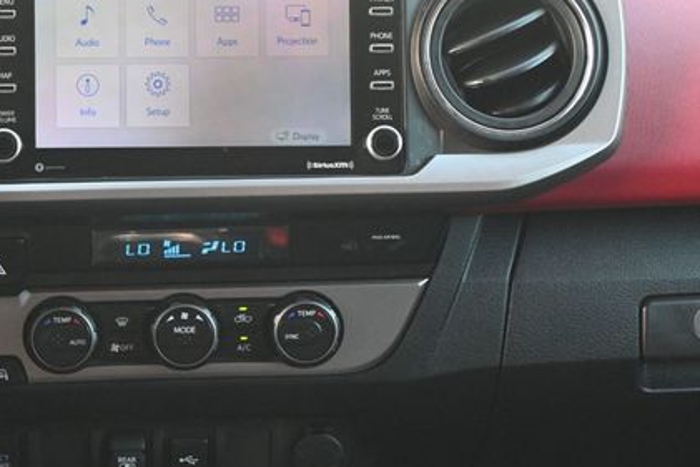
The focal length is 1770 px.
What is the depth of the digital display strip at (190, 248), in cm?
97.7
